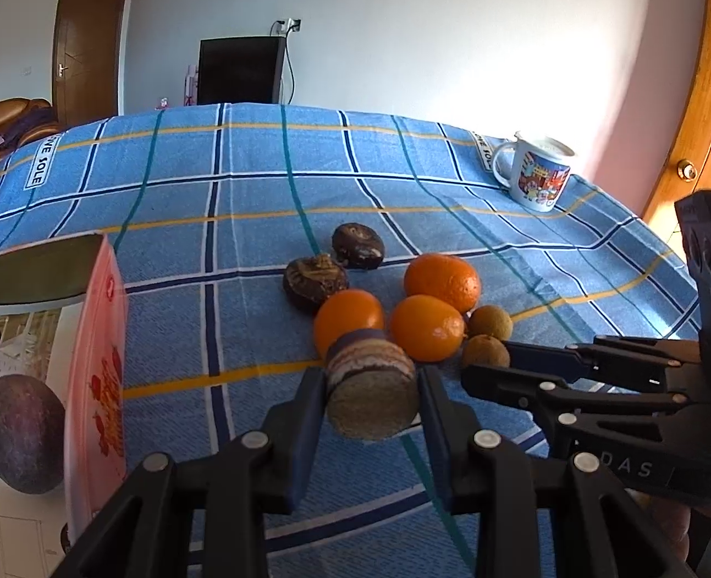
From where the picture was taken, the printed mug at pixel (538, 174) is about 38.7 cm away.
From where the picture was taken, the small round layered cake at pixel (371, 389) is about 10.8 cm away.
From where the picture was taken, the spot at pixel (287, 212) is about 28.3 cm away.
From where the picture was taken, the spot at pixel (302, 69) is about 139.8 cm away.
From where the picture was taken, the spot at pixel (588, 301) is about 25.9 cm away.
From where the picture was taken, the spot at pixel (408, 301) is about 17.3 cm away.
